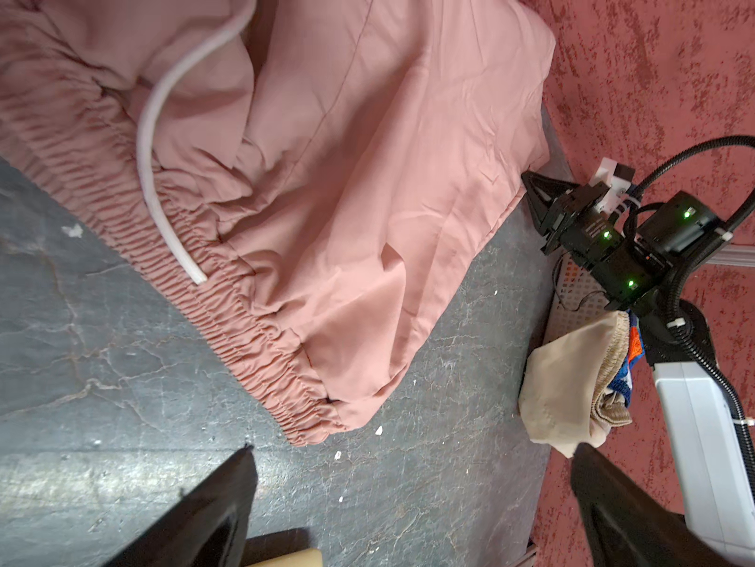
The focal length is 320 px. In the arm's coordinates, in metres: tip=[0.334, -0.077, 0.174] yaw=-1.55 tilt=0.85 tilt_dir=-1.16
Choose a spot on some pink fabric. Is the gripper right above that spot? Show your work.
Pink fabric: at (347, 142)
Where the gripper would land: (229, 337)
Gap right in the image ≈ 0.080 m
Gap up in the image ≈ 0.117 m
Image right, in the arm's axes = (cos(yaw), sin(yaw)) = (cos(-1.55), sin(-1.55)) = (0.021, -1.000)
Image up, in the arm's axes = (-sin(yaw), cos(yaw)) = (1.000, 0.021)
Move = gap right * image right + gap up * image up = 0.080 * (0.021, -1.000) + 0.117 * (1.000, 0.021) = (0.119, -0.078) m
Goal = tip + move = (0.334, -0.077) + (0.119, -0.078) = (0.453, -0.155) m
Length of the move = sqrt(0.119^2 + (-0.078)^2) = 0.142 m
Lined up (within 0.02 m)? 0.142 >= 0.02, so no
